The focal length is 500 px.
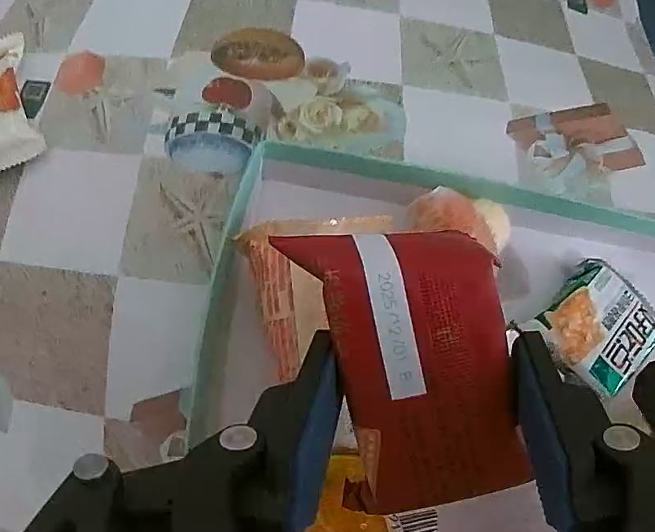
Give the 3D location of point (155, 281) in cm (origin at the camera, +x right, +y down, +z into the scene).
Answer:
(-7.7, 0.8, 21.5)

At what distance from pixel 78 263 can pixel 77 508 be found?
0.167 m

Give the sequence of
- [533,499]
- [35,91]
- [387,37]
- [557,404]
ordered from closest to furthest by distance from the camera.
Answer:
[557,404], [533,499], [35,91], [387,37]

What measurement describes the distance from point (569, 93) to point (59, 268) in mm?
314

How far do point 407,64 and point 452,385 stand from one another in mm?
224

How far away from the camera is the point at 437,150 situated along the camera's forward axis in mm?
255

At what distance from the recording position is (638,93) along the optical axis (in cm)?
29.7

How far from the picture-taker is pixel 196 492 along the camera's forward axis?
0.231 feet

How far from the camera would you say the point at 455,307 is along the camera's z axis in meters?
0.104

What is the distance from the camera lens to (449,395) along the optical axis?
10.1 centimetres

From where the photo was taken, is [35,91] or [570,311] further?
[35,91]

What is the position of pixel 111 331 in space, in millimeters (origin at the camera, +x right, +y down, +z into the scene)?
(-96, 30, 204)

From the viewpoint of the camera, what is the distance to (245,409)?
0.200 m

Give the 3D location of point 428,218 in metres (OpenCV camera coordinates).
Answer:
(0.043, -0.020, 0.212)

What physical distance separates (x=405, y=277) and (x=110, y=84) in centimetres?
21.8

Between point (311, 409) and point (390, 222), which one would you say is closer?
point (311, 409)

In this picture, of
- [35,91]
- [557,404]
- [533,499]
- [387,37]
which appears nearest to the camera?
[557,404]

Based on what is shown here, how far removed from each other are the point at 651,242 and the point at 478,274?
0.203 m

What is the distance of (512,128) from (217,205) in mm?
170

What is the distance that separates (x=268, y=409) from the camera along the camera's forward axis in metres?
0.091

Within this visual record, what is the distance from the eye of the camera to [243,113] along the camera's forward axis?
0.813 feet

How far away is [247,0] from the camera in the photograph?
27.5cm

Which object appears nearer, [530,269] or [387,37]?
[530,269]
